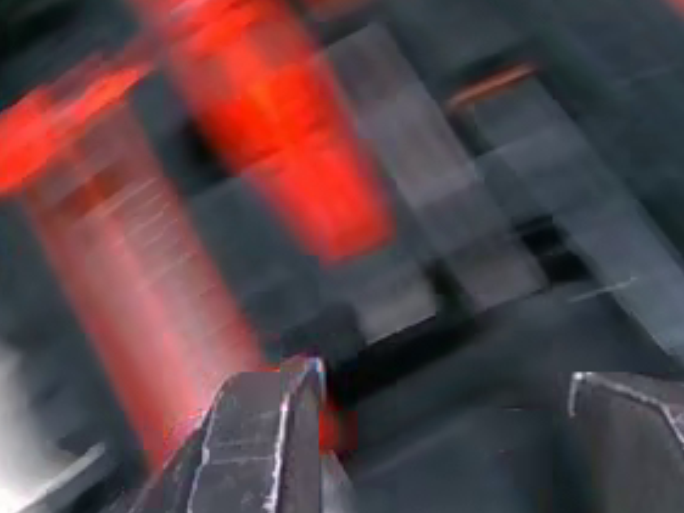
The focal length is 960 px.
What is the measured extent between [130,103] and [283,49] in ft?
0.123

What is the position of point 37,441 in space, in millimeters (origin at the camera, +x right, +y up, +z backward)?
(-57, -35, -181)

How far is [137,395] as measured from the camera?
0.182 metres

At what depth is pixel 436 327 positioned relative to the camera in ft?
0.611

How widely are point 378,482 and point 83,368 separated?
62 millimetres

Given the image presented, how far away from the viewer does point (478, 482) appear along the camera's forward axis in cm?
16.3

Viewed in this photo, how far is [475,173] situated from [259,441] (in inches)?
5.01

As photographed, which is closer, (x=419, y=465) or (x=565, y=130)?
(x=419, y=465)

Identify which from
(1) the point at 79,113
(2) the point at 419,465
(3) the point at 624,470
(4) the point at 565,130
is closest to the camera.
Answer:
(3) the point at 624,470

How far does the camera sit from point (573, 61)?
205 mm

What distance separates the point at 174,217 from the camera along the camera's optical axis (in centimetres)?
20.8

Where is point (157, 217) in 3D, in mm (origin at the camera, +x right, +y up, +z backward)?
(-39, 8, -209)

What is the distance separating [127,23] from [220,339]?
0.317 ft

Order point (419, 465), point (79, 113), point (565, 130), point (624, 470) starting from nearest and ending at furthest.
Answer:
point (624, 470) → point (419, 465) → point (565, 130) → point (79, 113)

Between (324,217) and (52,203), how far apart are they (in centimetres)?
6.2

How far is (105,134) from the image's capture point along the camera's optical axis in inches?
8.87

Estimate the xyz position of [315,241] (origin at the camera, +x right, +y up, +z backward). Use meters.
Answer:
(-0.005, 0.003, -0.197)

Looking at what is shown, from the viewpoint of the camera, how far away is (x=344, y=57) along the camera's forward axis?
0.223 meters

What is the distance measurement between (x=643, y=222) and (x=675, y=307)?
19 mm

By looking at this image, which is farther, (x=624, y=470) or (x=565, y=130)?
(x=565, y=130)

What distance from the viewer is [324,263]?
0.635ft

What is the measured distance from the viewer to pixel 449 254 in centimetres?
19.0
